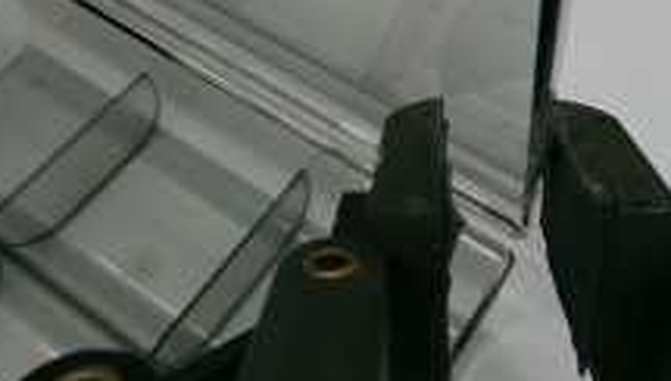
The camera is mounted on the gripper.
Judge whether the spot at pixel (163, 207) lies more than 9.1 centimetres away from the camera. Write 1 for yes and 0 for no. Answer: 1
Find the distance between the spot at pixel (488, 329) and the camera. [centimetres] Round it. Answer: approx. 19 centimetres
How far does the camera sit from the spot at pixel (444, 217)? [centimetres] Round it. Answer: approx. 8 centimetres
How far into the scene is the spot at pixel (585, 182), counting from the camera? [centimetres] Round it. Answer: approx. 8 centimetres
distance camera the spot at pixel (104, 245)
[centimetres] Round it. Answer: approx. 21 centimetres
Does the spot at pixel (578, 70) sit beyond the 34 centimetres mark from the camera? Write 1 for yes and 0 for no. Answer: 0
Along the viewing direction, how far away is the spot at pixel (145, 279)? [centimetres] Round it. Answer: approx. 20 centimetres
